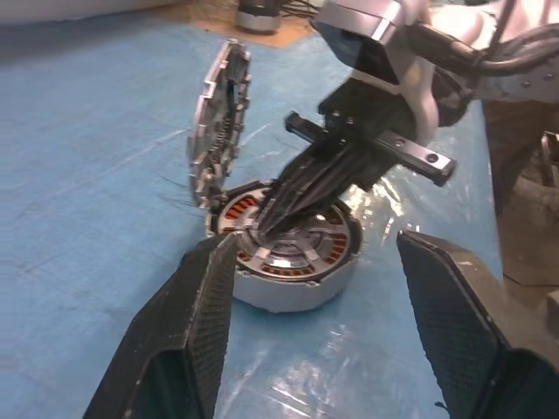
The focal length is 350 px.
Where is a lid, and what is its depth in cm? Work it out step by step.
Pixel: (222, 105)
Edge pixels: (200, 207), (235, 40)
Span in pixels = √((235 - 200)² + (207 - 40)²) = 171 px
Physical span ≈ 8.7 cm
Depth = focal length · physical span / span in pixels = 350 · 8.7 / 171 = 17.8 cm
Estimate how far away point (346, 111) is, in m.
0.199
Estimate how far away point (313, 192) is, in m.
0.195
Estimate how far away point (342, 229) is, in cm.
21.1
